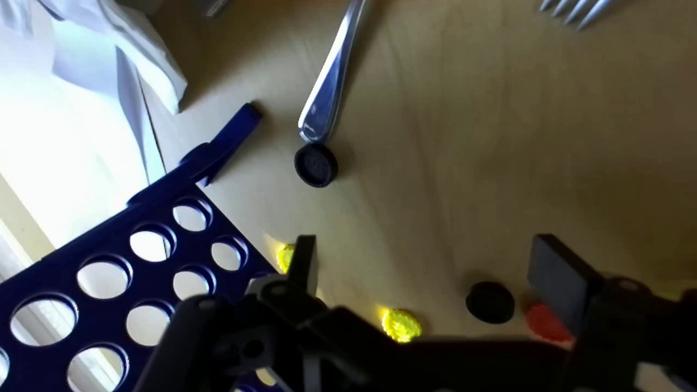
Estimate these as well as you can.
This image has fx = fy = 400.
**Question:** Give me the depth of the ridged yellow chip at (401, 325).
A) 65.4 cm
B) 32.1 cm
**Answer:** B

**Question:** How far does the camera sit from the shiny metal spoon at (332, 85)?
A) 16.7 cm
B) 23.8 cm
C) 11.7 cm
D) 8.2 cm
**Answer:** B

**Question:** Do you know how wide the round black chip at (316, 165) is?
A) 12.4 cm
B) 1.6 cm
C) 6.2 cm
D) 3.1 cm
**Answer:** D

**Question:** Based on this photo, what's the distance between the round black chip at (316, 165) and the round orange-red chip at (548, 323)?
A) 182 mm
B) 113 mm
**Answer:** A

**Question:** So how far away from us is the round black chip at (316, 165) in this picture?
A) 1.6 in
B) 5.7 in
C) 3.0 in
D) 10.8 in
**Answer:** D

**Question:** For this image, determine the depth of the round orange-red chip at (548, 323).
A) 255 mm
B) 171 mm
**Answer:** A

